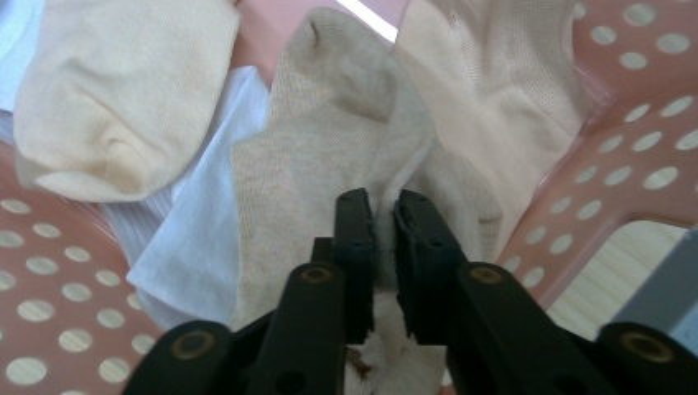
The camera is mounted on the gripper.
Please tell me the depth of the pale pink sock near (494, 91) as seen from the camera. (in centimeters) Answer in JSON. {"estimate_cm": 15.0}
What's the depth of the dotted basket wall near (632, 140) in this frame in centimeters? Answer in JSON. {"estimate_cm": 12.7}
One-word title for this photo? Socks
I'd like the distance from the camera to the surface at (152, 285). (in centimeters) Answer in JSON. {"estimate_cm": 12.2}
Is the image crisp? No, it looks a little soft and grainy.
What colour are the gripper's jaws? Black
